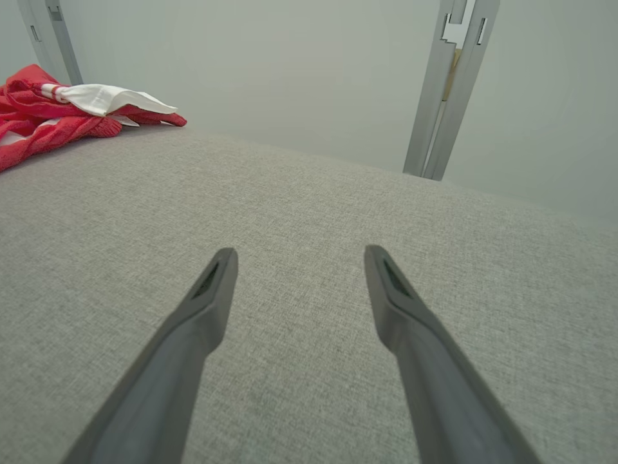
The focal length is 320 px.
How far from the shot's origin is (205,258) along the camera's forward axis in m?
0.20

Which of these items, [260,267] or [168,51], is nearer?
[260,267]

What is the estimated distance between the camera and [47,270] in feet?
0.60

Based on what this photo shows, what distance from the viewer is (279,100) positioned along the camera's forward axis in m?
0.67

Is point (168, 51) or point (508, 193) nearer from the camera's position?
point (508, 193)

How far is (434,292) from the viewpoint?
0.18m

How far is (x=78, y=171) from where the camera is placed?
0.29m

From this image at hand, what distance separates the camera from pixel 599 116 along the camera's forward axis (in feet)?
1.52

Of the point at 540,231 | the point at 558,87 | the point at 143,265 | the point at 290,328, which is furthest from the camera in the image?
the point at 558,87

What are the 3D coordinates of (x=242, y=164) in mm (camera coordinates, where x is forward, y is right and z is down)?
(321, -68, -69)

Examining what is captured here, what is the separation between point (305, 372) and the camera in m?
0.14

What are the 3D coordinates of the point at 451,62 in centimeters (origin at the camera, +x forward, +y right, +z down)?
(50.9, 22.4, -26.7)

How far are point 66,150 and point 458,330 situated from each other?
0.41 metres

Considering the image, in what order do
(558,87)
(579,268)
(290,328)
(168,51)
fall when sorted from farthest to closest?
(168,51)
(558,87)
(579,268)
(290,328)

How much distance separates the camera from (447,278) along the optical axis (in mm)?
194

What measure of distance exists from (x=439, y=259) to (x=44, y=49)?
1.07 metres

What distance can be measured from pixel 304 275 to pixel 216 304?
10.6 cm

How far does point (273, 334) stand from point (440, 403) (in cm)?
10.2

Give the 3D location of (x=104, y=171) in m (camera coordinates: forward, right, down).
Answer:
(0.288, -0.194, -0.057)

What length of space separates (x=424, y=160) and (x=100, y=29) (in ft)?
2.87

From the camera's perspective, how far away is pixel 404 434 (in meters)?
0.12

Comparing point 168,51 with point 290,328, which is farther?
point 168,51

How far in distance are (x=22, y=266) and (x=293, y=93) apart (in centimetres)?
57.2
